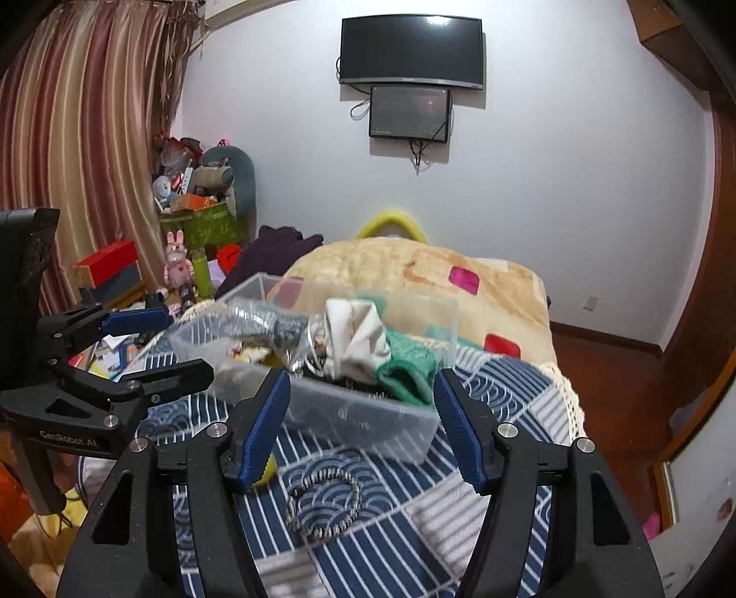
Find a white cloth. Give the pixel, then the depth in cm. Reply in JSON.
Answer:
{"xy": [354, 341], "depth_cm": 23.1}

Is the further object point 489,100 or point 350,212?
point 350,212

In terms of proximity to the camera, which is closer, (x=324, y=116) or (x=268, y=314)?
(x=268, y=314)

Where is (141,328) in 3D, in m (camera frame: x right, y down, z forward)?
(-0.169, 0.018, 0.173)

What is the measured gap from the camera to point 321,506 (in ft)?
0.558

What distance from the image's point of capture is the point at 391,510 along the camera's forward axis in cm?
16.7

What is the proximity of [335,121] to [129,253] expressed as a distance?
120.6cm

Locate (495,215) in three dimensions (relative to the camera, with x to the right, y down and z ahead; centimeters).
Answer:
(69.6, -46.5, 130.3)

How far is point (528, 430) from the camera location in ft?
0.647

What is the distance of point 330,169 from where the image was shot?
1456 millimetres

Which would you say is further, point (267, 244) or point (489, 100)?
point (489, 100)

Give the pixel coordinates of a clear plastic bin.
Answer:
(368, 414)

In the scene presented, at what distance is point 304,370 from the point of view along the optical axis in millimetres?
250

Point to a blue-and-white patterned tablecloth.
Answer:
[488,396]

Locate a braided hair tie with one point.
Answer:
(322, 502)

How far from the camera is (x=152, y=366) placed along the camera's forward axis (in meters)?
0.300

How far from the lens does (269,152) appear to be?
1.495 meters

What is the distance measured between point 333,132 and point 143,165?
1239 millimetres

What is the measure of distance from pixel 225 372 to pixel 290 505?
12.3 cm

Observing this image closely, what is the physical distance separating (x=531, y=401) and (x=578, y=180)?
1.454 metres

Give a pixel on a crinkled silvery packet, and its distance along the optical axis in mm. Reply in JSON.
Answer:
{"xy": [267, 327], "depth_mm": 250}

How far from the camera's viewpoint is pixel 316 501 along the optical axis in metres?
0.173
